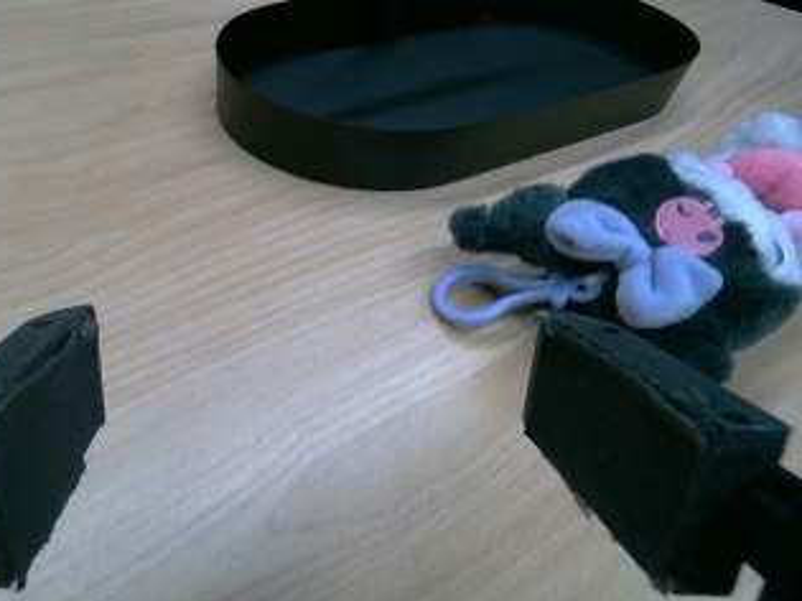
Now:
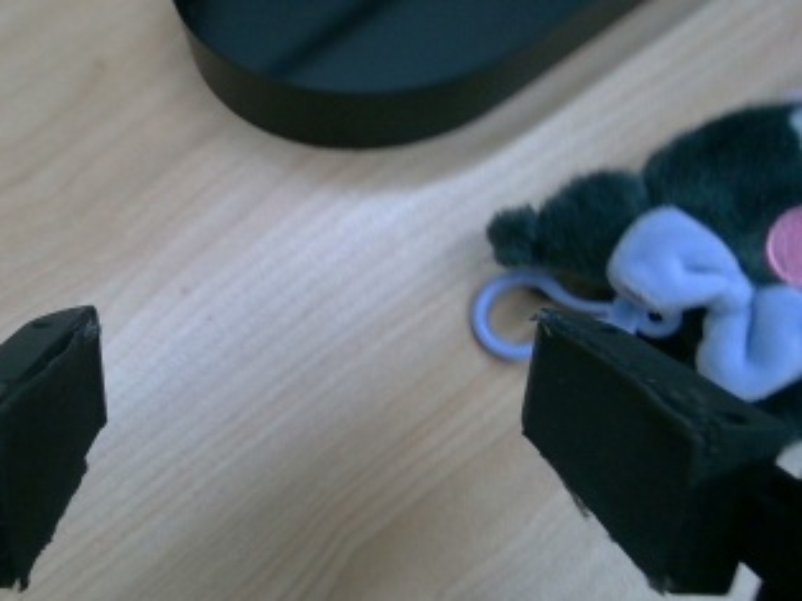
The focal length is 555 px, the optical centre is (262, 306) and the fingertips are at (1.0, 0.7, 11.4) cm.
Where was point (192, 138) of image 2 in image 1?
[206, 159]
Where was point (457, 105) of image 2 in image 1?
[431, 166]
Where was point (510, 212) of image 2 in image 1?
[468, 206]
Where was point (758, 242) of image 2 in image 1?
[650, 219]
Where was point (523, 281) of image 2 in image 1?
[476, 270]
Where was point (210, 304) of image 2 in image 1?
[204, 259]
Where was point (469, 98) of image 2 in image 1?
[439, 164]
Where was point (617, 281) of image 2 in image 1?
[553, 231]
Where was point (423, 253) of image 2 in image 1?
[393, 254]
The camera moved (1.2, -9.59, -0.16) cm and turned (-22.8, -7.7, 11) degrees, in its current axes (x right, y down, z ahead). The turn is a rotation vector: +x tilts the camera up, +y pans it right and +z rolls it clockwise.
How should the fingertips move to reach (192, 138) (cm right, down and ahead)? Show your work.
Match in image 1: (206, 159)
Lens distortion: small
With the camera's turn undone = (206, 159) rotated by (22.8, 7.7, -11) degrees = (221, -108)
Shift in y = -108 - 138 = -246 px
Pixels from centre = -108 - 306 = -414 px
Depth = (focal length × move down - pixels from centre × move ahead) / shift = (555 × (-9.59) - (-414) × (-0.16)) / (-246) = (-5322.45 - 66.24) / (-246) = -5388.69 / (-246) = 21.9 cm
Right of the camera = (x - centre x) × depth / focal length = (192 - 262) × 21.9 / 555 = -2.8 cm
Down from the camera = (y - centre y) × depth / focal length = (138 - 306) × 21.9 / 555 = -6.6 cm
Offset = (right, down, depth) - fingertips = (-2.8, -6.6, 21.9) - (1.0, 0.7, 11.4) = (-3.8, -7.3, 10.5) cm
Between the fingers? no
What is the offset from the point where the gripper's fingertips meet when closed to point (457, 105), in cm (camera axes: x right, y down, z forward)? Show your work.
Match in image 1: (431, 166)
Lens distortion: small
With the camera's turn undone = (431, 166) rotated by (22.8, 7.7, -11) degrees = (504, -180)
Shift in y = -180 - 105 = -285 px
Pixels from centre = -180 - 306 = -486 px
Depth = (focal length × move down - pixels from centre × move ahead) / shift = (555 × (-9.59) - (-486) × (-0.16)) / (-285) = (-5322.45 - 77.76) / (-285) = -5400.21 / (-285) = 18.9 cm
Right of the camera = (x - centre x) × depth / focal length = (457 - 262) × 18.9 / 555 = 6.6 cm
Down from the camera = (y - centre y) × depth / focal length = (105 - 306) × 18.9 / 555 = -6.8 cm
Offset = (right, down, depth) - fingertips = (6.6, -6.8, 18.9) - (1.0, 0.7, 11.4) = (5.6, -7.5, 7.5) cm
Between the fingers? no
